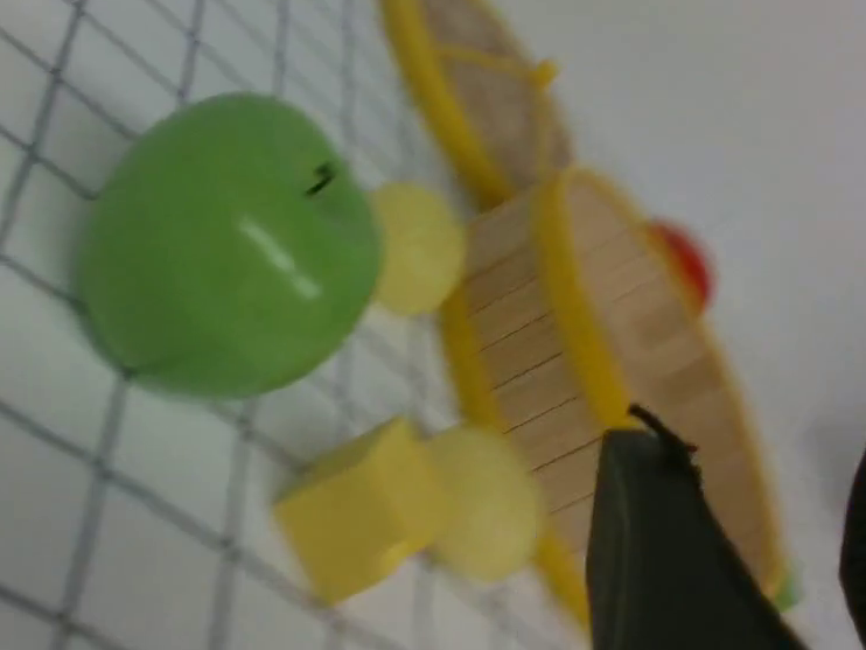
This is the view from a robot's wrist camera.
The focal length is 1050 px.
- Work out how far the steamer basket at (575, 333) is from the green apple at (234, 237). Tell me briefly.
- Just about 219 millimeters.
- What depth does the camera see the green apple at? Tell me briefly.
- The depth is 251 millimeters.
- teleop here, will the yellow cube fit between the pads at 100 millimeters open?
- yes
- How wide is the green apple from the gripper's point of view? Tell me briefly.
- About 77 millimeters.
